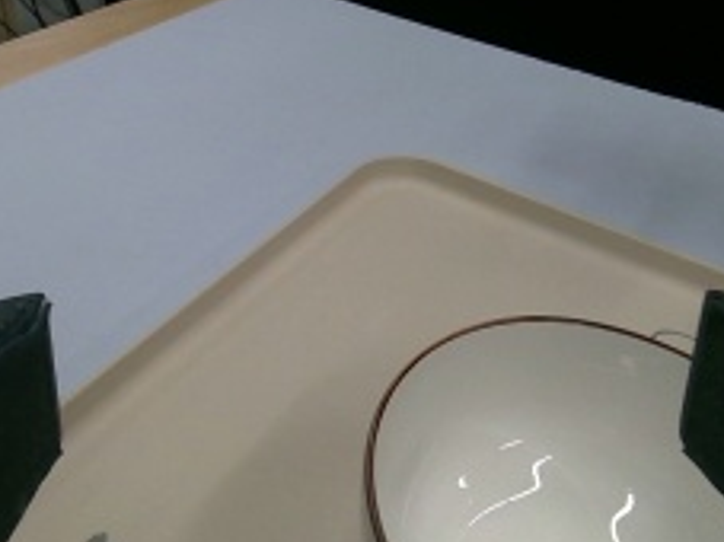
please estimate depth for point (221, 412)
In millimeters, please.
243 mm.

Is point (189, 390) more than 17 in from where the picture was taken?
No.

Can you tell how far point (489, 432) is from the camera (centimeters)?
20.4 cm.

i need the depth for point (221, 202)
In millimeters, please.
343 mm.

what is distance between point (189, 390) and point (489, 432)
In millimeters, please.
109 mm.

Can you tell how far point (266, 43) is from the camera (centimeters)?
49.7 cm.

